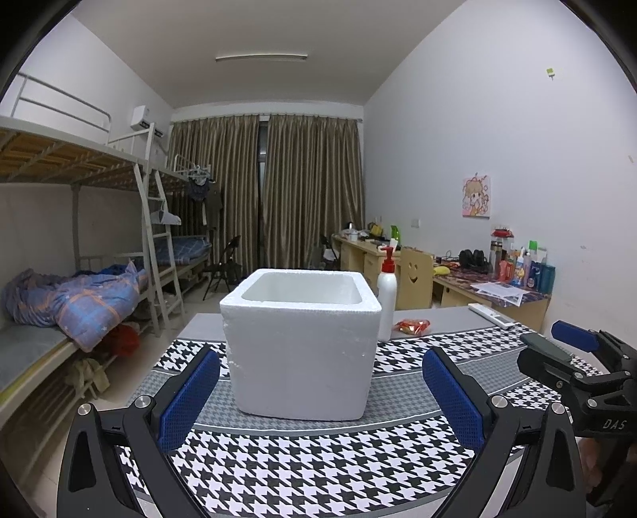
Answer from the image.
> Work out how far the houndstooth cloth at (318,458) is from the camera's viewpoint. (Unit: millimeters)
220
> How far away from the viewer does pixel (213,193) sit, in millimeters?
3281
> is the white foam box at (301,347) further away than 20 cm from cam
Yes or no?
Yes.
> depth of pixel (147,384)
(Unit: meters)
0.299
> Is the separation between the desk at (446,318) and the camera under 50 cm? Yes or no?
No.
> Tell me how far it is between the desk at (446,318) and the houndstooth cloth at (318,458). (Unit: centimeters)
55.2
